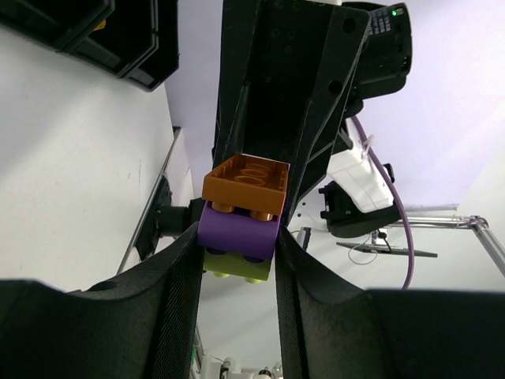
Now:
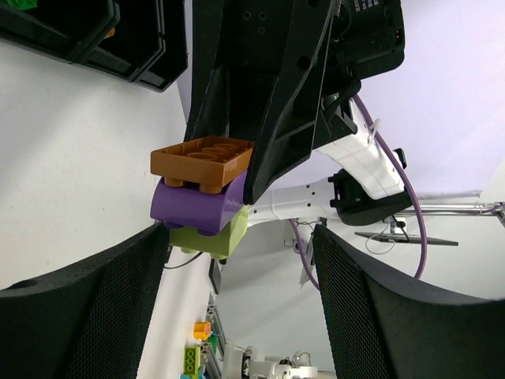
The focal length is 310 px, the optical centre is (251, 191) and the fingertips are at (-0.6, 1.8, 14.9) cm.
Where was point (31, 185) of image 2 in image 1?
[8, 182]
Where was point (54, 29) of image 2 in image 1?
[41, 12]
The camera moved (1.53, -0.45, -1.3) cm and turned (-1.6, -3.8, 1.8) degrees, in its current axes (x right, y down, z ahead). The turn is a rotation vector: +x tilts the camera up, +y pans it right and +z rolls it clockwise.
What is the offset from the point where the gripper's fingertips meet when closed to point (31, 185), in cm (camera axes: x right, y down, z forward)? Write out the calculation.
In image 1: (8, 182)
Lens distortion: small
Corrected for the turn = (8, 182) rotated by (1.6, 3.8, -1.8) degrees = (39, 181)
Shift in x = 39 - 31 = 8 px, too small to triangulate
Depth ~ 28.9 cm
Right of the camera ~ -20.8 cm
Down from the camera ~ -0.5 cm
From the fingertips = (right, down, depth) - fingertips = (-20.8, -0.5, 28.9) - (-0.6, 1.8, 14.9) = (-20.2, -2.3, 14.0) cm
Would the fingertips close on that exact spot? no
